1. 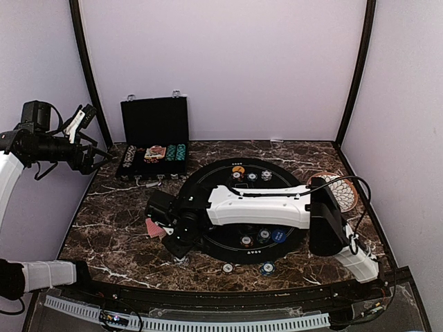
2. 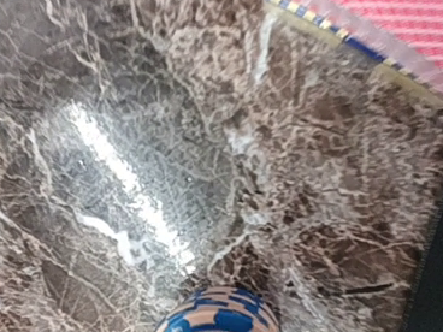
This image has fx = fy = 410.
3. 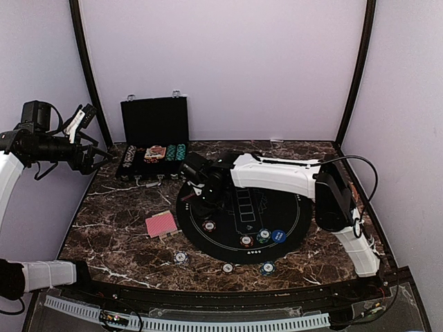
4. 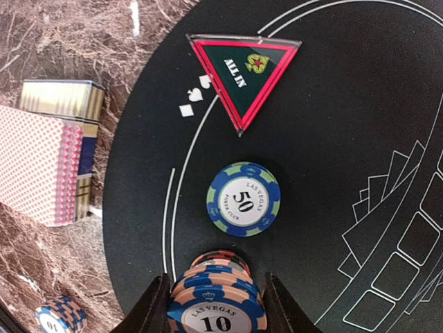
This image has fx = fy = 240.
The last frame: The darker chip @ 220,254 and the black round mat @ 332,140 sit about 10 cm from each other.
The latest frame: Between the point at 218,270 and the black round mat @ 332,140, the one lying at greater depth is the black round mat @ 332,140.
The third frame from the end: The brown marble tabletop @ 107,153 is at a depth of 14 cm.
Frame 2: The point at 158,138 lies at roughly 13 cm from the camera.
